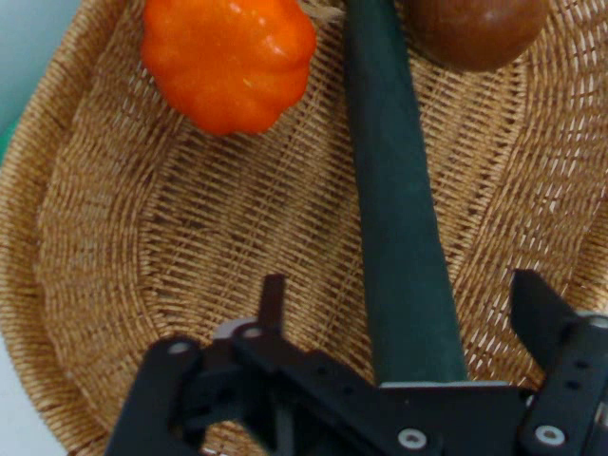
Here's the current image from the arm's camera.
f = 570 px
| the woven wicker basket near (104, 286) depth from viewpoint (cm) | 29.9 |
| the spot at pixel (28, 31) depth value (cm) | 32.2 |
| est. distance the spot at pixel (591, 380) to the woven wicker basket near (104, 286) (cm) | 24.6 |
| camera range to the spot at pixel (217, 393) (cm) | 13.1 |
